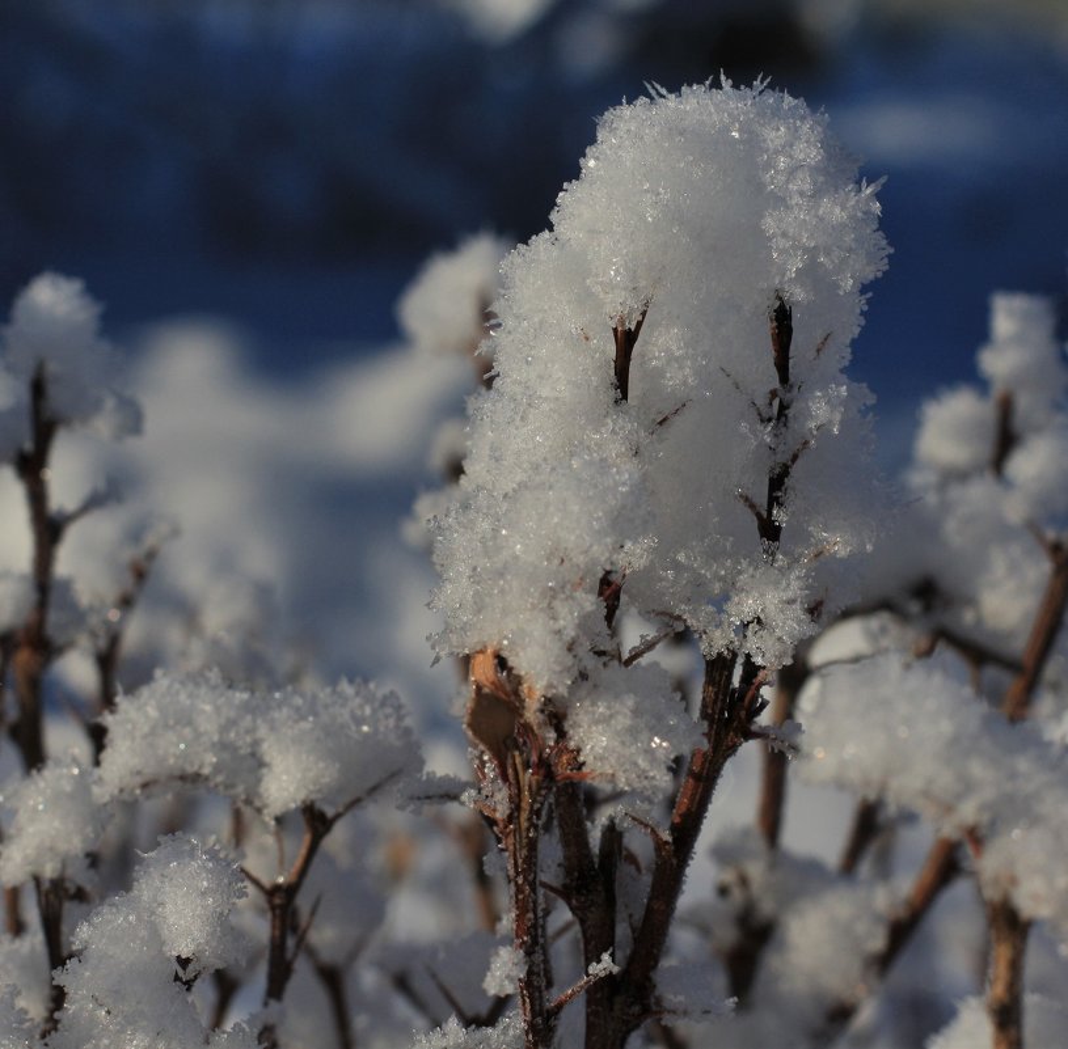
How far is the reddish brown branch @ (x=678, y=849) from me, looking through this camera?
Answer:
Approx. 0.21 m.
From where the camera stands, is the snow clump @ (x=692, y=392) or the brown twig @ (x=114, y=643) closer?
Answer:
The snow clump.
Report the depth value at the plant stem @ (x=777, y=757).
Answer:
Approx. 0.36 m.
